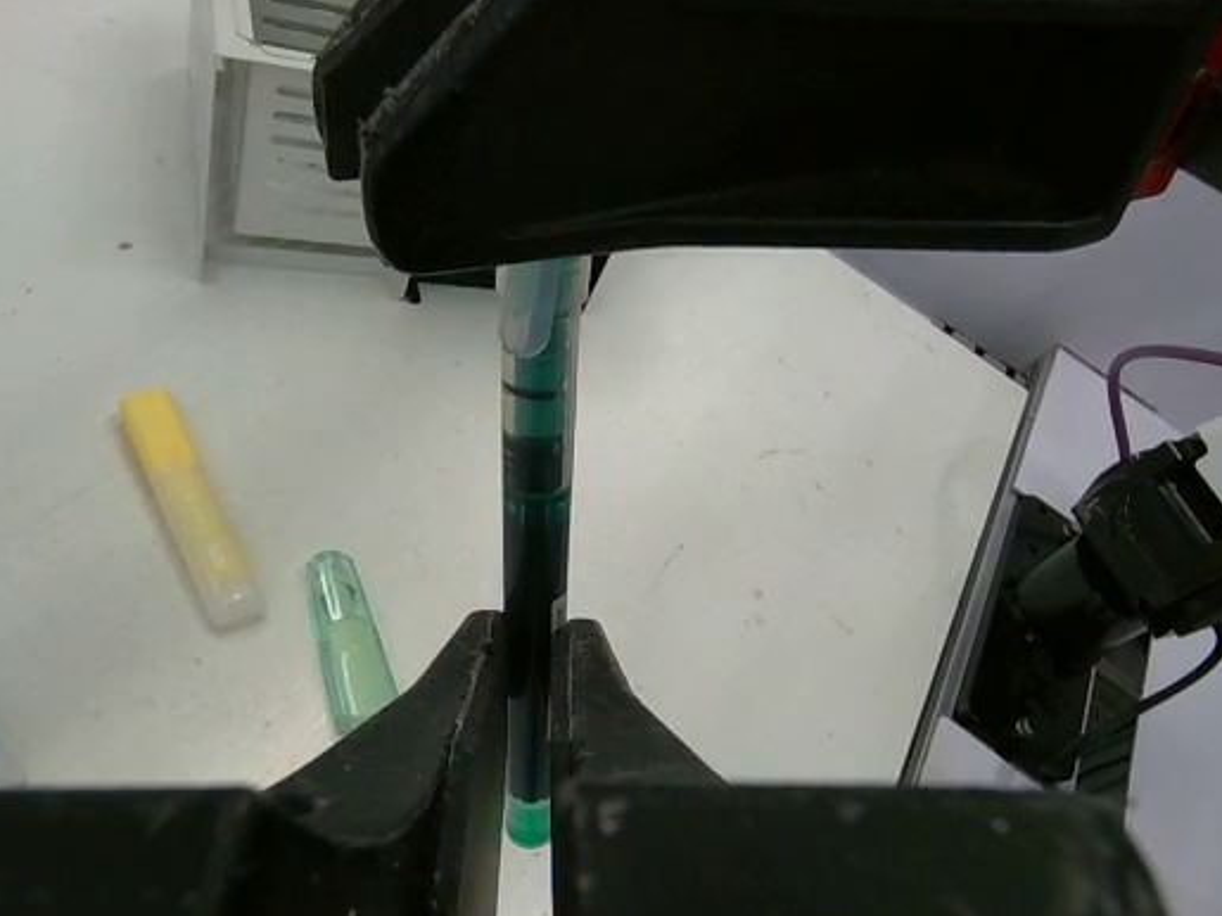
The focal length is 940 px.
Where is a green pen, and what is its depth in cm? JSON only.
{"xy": [354, 660], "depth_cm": 38.7}
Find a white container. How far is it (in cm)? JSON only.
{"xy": [274, 1], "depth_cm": 45.2}
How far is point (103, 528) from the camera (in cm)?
39.3
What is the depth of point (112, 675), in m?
0.362
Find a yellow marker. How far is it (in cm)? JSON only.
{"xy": [200, 530], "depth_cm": 39.4}
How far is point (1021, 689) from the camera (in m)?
0.517
